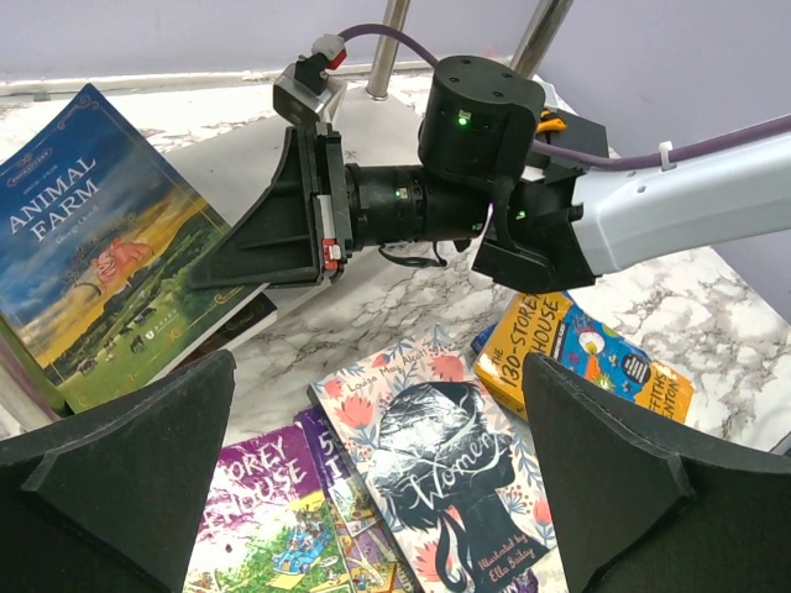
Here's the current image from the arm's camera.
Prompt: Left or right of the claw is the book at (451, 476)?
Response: right

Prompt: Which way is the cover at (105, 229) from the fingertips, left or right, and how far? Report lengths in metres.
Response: left 0.19 m

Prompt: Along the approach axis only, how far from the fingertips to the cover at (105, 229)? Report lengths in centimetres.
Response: 16 cm

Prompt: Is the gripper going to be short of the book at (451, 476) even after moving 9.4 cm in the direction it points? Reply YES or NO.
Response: NO

